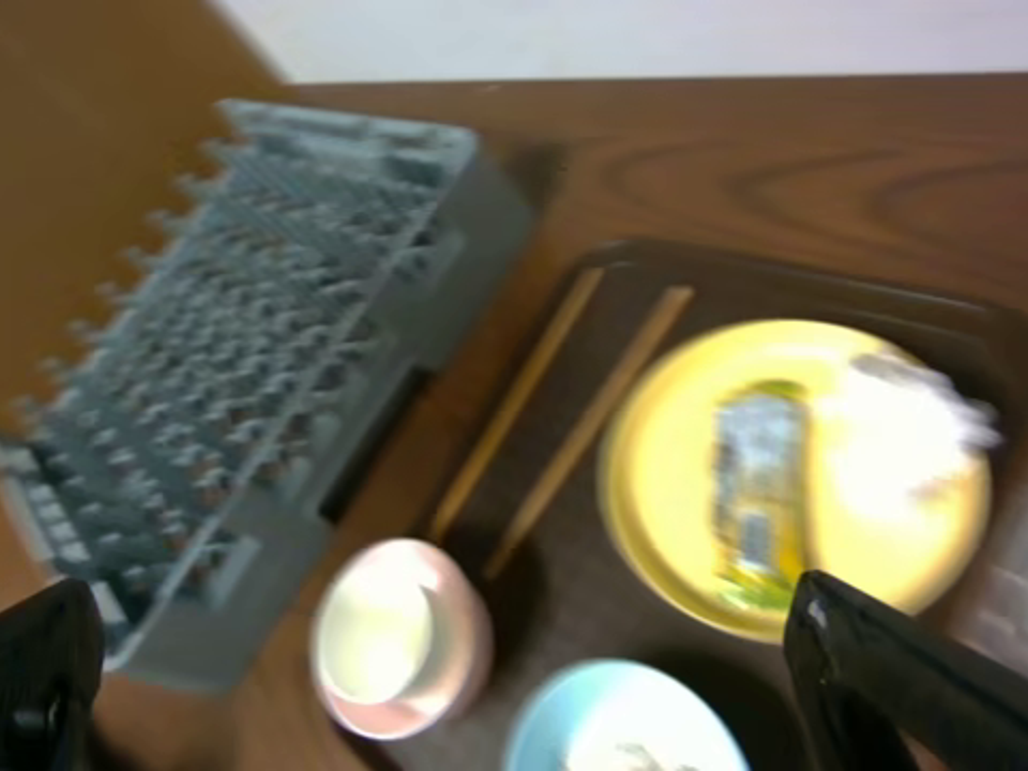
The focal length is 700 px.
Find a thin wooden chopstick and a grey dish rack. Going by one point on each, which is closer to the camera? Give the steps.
Thin wooden chopstick: at (677, 298), depth ≈ 48.2 cm
Grey dish rack: at (311, 296), depth ≈ 68.2 cm
Compare the depths: 48.2 < 68.2
Closer: thin wooden chopstick
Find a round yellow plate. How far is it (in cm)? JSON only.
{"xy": [896, 555], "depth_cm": 34.2}
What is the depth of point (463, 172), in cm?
52.7
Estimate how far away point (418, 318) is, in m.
0.546
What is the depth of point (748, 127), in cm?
52.0
